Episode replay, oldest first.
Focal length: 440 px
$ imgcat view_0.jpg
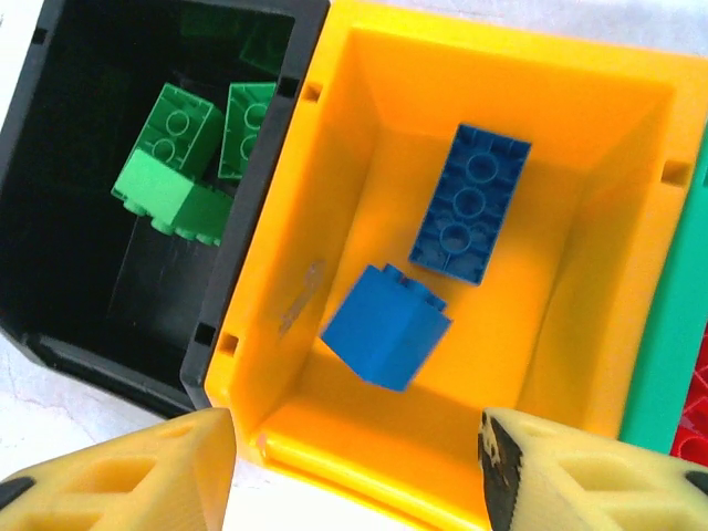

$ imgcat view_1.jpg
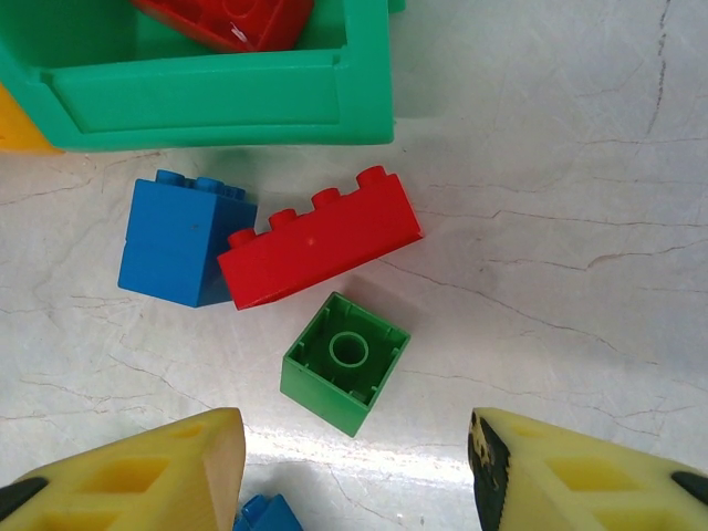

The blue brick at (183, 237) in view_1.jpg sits 0.143 m from the camera.
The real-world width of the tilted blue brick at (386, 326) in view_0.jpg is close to 0.042 m.
